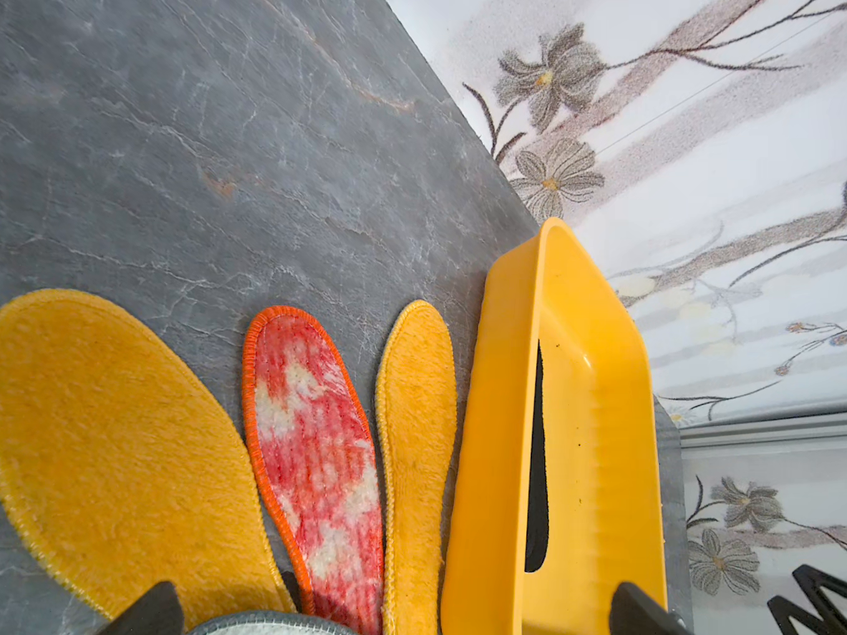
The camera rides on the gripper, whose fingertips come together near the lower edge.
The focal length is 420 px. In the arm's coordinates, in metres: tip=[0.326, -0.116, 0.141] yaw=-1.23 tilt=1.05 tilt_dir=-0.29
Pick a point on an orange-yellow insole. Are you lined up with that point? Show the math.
Orange-yellow insole: pixel (116, 456)
Spot straight below the gripper: (198, 563)
Gap right in the picture ≈ -0.035 m
Gap up in the picture ≈ 0.039 m
Picture right, in the arm's axes = (cos(yaw), sin(yaw)) = (cos(-1.23), sin(-1.23)) = (0.334, -0.942)
Picture up, in the arm's axes = (-sin(yaw), cos(yaw)) = (0.942, 0.334)
Move = gap right · picture right + gap up · picture up = -0.035 · (0.334, -0.942) + 0.039 · (0.942, 0.334) = (0.025, 0.046) m
Target = tip + move = (0.326, -0.116) + (0.025, 0.046) = (0.351, -0.070) m
Distance to move = √(0.025² + 0.046²) = 0.052 m
Lined up (within 0.02 m)? 0.052 ≥ 0.02, so no
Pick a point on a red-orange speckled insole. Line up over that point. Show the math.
Red-orange speckled insole: pixel (304, 414)
Spot straight below the gripper: (198, 563)
Gap right in the picture ≈ 0.046 m
Gap up in the picture ≈ 0.065 m
Picture right, in the arm's axes = (cos(yaw), sin(yaw)) = (cos(-1.23), sin(-1.23)) = (0.334, -0.942)
Picture up, in the arm's axes = (-sin(yaw), cos(yaw)) = (0.942, 0.334)
Move = gap right · picture right + gap up · picture up = 0.046 · (0.334, -0.942) + 0.065 · (0.942, 0.334) = (0.077, -0.022) m
Target = tip + move = (0.326, -0.116) + (0.077, -0.022) = (0.403, -0.138) m
Distance to move = √(0.077² + (-0.022)²) = 0.080 m
Lined up before the move (within 0.02 m)? 0.080 ≥ 0.02, so no
